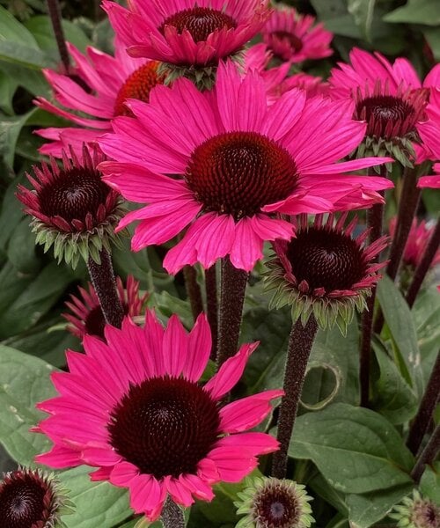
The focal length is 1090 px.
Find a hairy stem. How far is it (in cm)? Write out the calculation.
Position in the image: (293, 389)
Edge pixels: (275, 477), (311, 315)
Span in the image = sqrt((311 - 275)^2 + (477 - 315)^2) = 166 px
Actual span: about 6.3 cm
Depth = focal length * actual span / span in the image = 1090 * 6.3 / 166 = 41.4 cm
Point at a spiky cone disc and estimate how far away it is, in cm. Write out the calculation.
Position in the image: (324, 271)
Edge pixels: (269, 305), (386, 237)
Span in the image = sqrt((386 - 269)^2 + (305 - 237)^2) = 135 px
Actual span: about 4.8 cm
Depth = focal length * actual span / span in the image = 1090 * 4.8 / 135 = 38.8 cm
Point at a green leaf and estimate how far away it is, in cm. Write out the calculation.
Position in the image: (352, 448)
Edge pixels: (295, 426), (410, 470)
Span in the image = sqrt((410 - 295)^2 + (470 - 426)^2) = 123 px
Actual span: about 5.5 cm
Depth = focal length * actual span / span in the image = 1090 * 5.5 / 123 = 48.7 cm
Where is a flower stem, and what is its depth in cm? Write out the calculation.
Position in the image: (370, 311)
Edge pixels: (363, 406), (377, 203)
Span in the image = sqrt((377 - 363)^2 + (406 - 203)^2) = 203 px
Actual span: about 9.0 cm
Depth = focal length * actual span / span in the image = 1090 * 9.0 / 203 = 48.3 cm
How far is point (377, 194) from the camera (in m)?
0.381
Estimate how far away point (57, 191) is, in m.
0.406
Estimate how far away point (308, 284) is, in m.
0.383
